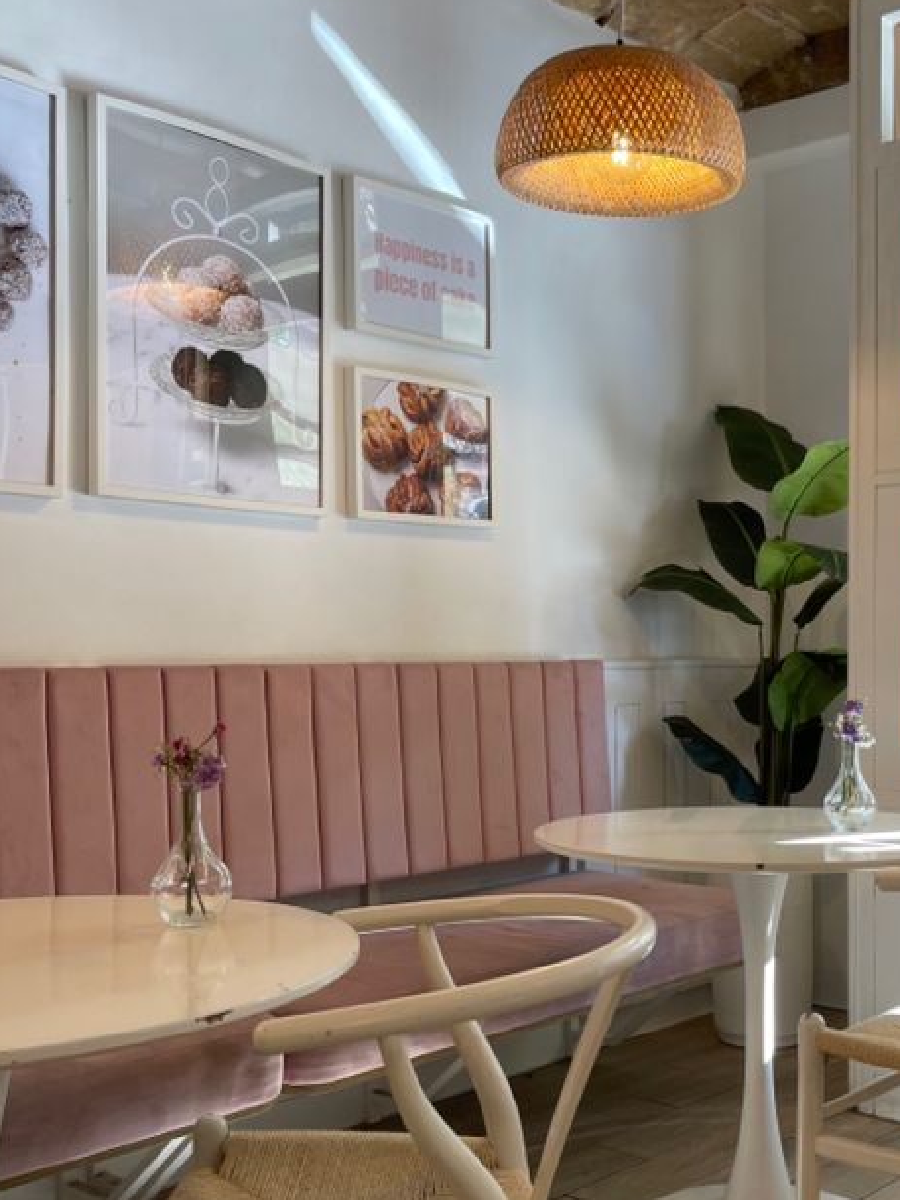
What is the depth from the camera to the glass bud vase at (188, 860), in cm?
186.2
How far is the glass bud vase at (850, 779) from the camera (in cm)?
280.7
